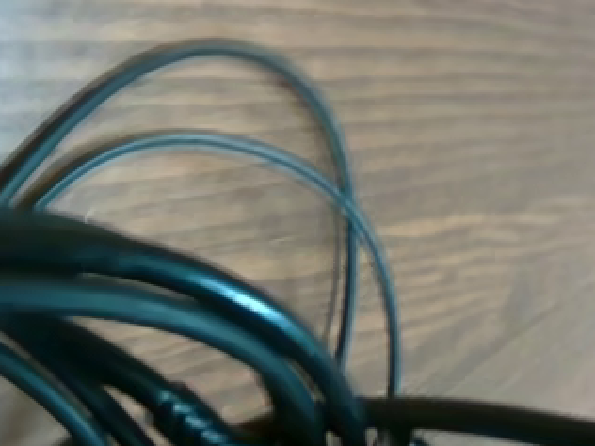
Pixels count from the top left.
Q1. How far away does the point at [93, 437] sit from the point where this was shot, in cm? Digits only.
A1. 8.0

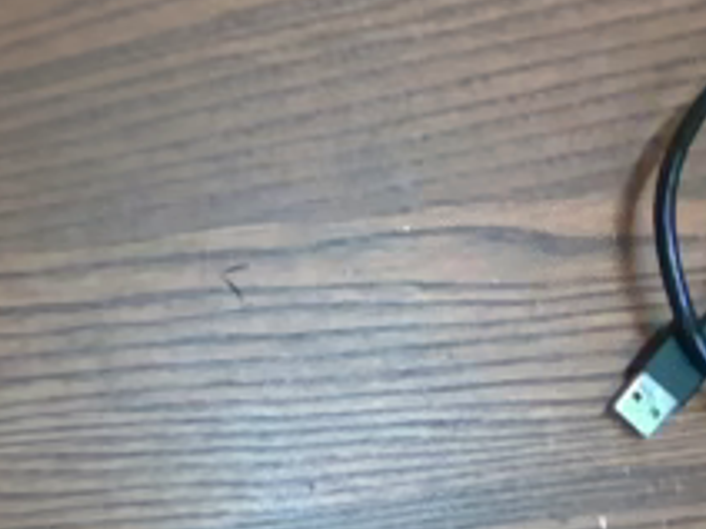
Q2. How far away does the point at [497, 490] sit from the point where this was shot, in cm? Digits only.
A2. 26.6

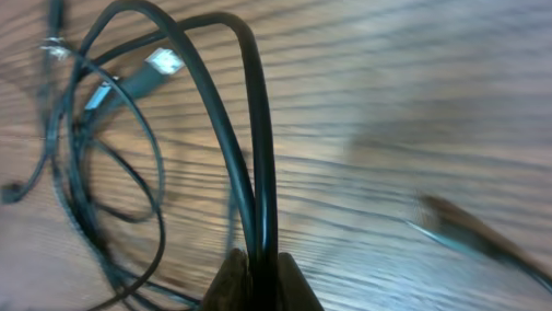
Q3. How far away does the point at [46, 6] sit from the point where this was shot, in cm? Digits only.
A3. 22.9

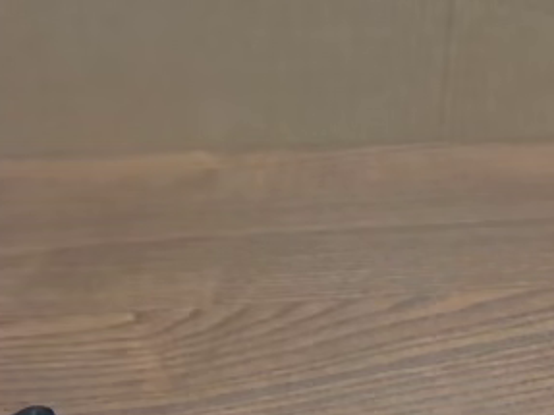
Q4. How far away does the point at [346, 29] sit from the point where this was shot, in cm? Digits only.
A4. 57.3

